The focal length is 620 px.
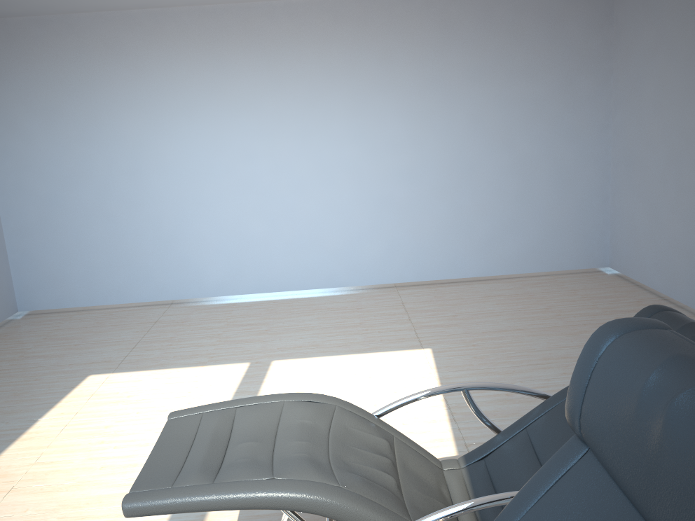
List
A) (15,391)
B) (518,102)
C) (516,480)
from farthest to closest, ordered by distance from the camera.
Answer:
(518,102), (15,391), (516,480)

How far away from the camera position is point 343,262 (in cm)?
656

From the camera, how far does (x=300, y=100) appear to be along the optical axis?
20.3ft

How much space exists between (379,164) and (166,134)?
216 centimetres

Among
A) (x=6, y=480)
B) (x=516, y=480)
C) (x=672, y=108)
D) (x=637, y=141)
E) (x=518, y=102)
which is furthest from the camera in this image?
(x=518, y=102)

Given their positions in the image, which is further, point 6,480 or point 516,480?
point 6,480

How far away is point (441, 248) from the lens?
21.6 feet

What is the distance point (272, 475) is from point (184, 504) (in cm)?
26

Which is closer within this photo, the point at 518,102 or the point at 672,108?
the point at 672,108

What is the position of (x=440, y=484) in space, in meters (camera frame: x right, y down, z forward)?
(0.35, 0.85, 2.34)

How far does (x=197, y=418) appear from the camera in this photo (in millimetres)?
2308

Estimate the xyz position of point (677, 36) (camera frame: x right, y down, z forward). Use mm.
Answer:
(2704, -1842, 5086)

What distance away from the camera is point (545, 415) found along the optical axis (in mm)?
2395

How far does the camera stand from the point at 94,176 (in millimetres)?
6281

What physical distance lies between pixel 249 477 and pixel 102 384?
121 inches

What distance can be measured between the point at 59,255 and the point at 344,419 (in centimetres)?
512

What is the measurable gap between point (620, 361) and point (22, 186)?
6380 mm

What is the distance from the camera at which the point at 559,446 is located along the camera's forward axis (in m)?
2.25

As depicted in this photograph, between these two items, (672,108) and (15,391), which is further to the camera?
(672,108)

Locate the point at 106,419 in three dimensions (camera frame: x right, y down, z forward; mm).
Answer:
(-1529, 1010, 3943)

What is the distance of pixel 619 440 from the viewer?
1220mm

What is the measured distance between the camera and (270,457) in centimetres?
202

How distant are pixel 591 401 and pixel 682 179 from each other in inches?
180
